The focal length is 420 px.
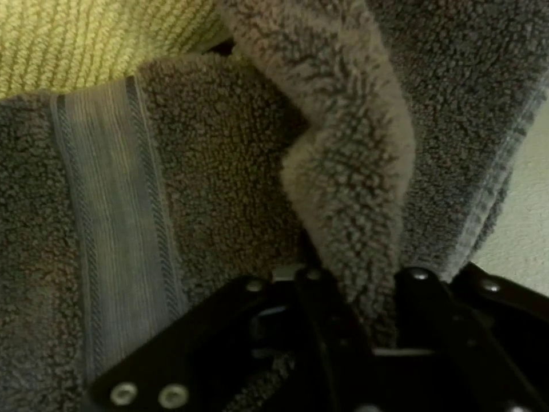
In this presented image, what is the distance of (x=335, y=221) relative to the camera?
5.25 inches

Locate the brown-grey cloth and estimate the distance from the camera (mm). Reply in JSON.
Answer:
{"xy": [352, 172], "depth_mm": 133}

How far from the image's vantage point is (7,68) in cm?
17.7

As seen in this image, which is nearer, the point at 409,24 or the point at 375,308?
the point at 375,308

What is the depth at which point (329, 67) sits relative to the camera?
0.442ft

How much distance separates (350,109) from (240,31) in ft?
0.157

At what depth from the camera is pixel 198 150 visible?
177 mm

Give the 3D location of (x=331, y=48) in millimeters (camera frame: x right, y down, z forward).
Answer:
(18, -51, 136)

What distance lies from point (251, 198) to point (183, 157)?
0.110ft

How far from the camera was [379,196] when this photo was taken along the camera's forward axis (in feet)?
0.437

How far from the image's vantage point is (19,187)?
164 mm

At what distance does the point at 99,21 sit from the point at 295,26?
0.093 metres

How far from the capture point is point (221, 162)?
0.177 metres

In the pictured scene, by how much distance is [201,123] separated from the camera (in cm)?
17.8

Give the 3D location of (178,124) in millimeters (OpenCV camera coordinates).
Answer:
(-41, -35, 177)

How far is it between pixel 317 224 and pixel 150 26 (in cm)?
11.7

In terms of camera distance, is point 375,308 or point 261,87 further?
point 261,87
